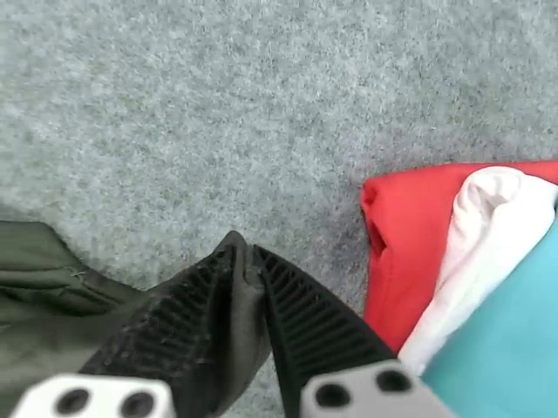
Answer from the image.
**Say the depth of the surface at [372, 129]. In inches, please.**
about 6.7 in

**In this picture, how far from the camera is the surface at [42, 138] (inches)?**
about 5.7 in

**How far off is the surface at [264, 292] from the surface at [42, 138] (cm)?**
about 10.0 cm

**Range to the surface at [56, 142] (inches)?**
about 5.8 in

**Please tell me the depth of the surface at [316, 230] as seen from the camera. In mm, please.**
about 168 mm

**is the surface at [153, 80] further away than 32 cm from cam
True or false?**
false

